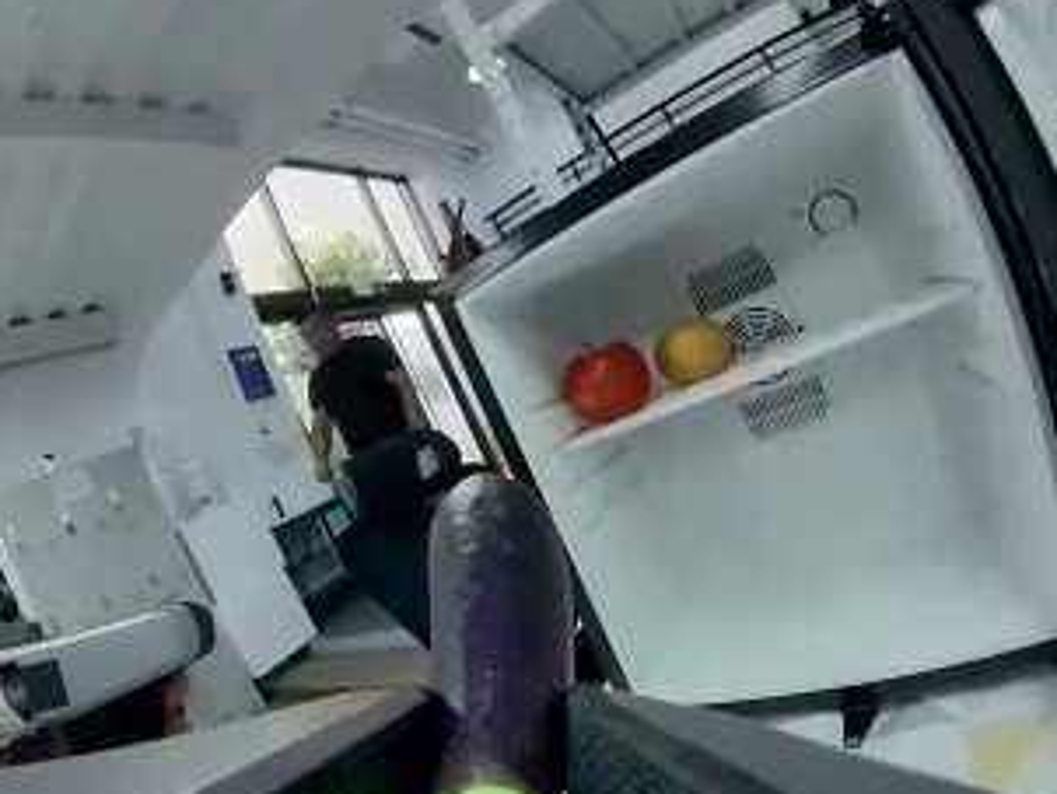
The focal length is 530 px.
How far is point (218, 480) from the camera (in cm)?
323.1
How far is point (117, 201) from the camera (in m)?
2.163
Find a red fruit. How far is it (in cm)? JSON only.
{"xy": [610, 379], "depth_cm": 46.0}
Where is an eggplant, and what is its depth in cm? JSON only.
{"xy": [502, 596], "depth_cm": 11.6}
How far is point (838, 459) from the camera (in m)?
0.503
